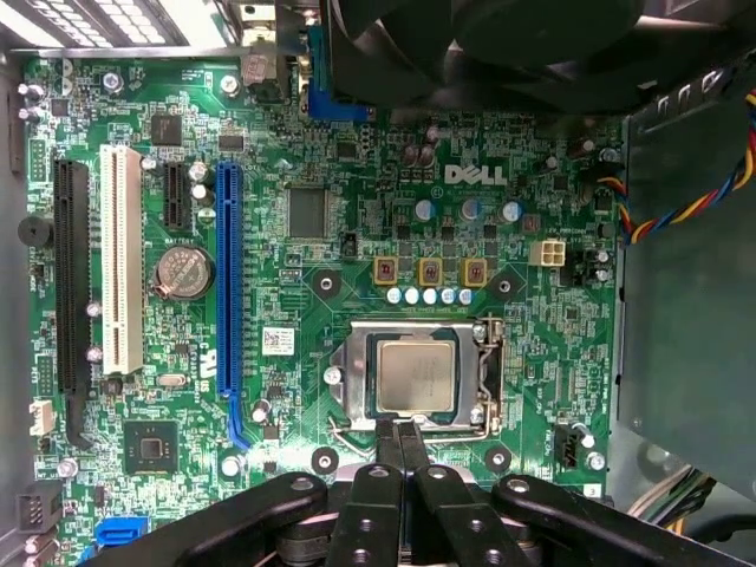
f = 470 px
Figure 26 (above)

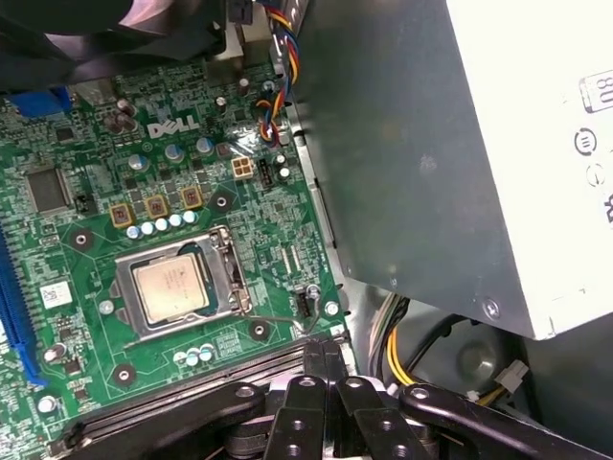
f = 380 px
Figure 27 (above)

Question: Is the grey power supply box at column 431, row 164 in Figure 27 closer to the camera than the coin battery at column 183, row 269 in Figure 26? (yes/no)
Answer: yes

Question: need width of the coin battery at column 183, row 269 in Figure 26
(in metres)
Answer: 0.023 metres

